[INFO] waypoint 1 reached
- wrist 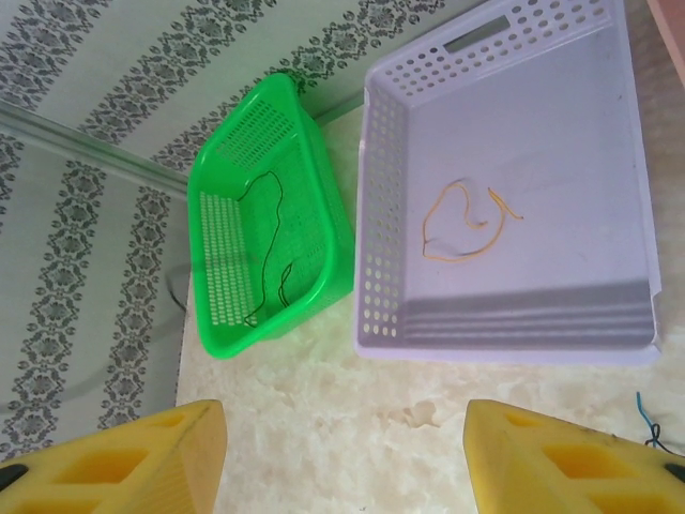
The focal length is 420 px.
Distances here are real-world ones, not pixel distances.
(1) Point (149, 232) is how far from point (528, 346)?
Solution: 747 mm.
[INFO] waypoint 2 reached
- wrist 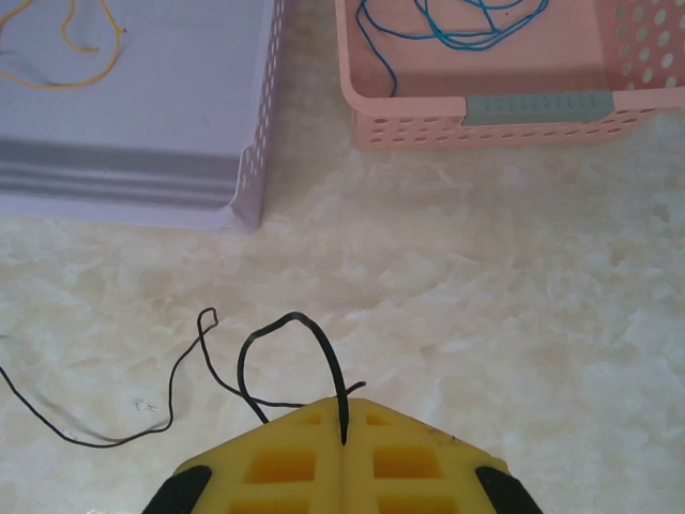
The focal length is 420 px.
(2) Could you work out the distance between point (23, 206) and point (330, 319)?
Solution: 183 mm.
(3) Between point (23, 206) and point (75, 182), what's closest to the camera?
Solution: Point (23, 206).
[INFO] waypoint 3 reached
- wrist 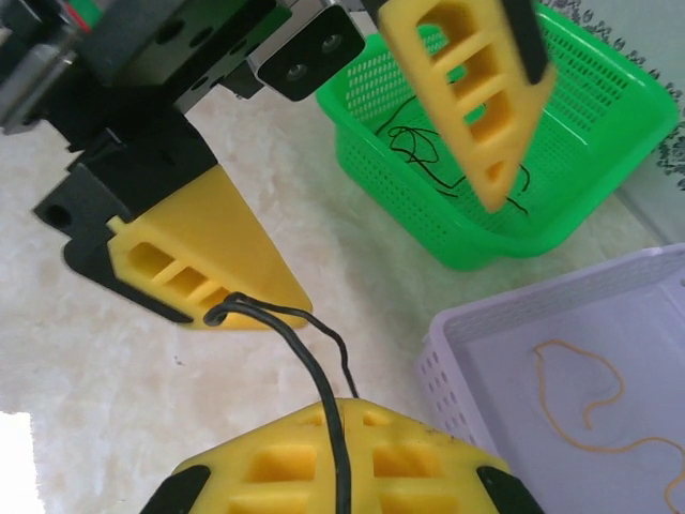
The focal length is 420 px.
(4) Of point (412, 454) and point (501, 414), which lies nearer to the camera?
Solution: Point (412, 454).
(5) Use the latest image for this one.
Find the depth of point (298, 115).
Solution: 480 mm.
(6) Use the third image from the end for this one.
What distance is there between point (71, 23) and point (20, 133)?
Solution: 275 mm.
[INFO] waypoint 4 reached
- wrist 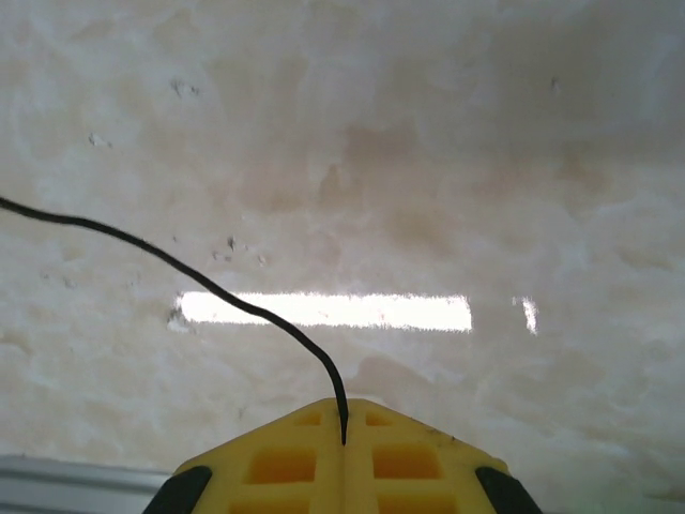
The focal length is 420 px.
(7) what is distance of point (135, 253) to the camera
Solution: 213 mm.
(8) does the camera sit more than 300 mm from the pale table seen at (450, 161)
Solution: No.
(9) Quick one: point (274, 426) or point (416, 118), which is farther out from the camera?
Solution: Point (416, 118).
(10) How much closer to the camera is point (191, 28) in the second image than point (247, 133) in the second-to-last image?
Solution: 138 mm.
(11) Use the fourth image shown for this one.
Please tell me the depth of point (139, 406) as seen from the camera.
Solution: 242 mm.
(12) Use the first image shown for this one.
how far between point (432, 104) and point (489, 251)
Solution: 209 mm.
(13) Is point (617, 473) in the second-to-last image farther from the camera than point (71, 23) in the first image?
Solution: No.
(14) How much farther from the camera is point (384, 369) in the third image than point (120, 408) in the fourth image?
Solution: 99 mm.
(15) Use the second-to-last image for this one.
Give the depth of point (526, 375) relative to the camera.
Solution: 362 mm.
